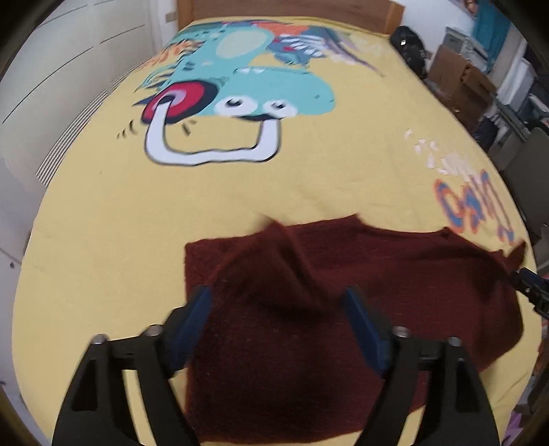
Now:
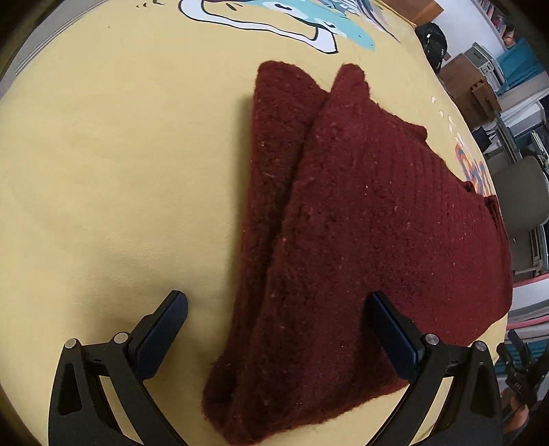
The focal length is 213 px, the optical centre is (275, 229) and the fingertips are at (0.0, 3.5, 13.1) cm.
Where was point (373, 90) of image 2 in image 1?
[311, 184]
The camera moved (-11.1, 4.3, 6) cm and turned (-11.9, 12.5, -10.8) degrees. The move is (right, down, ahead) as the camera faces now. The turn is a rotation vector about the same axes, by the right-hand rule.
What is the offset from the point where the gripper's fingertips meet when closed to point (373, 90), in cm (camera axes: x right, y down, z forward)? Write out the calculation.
Match in image 1: (311, 184)
Lens distortion: too large to triangulate
Depth by eye ≈ 20.7 cm
Right of the camera ≈ 12.5 cm
Down from the camera ≈ -17.7 cm
Offset = (right, down, depth) - fingertips = (12.5, -17.7, 20.7) - (0.0, 3.5, 13.1) = (12.5, -21.2, 7.6) cm
Between the fingers? no
